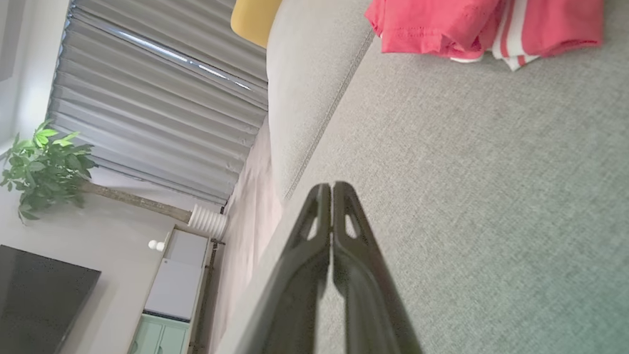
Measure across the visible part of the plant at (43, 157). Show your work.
Real span: about 68.3 cm
Edge pixels: (36, 129), (56, 205)
Span in the image = sqrt((56 - 36)^2 + (205 - 129)^2) = 79 px
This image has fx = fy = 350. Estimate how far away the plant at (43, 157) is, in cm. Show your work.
Depth = focal length * real span / span in the image = 350 * 68.3 / 79 = 302.6 cm
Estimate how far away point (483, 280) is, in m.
0.15
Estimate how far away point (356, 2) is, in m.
0.61
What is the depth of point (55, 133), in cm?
311.8
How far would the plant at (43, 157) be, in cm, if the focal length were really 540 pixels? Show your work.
Depth = focal length * real span / span in the image = 540 * 68.3 / 79 = 466.9 cm
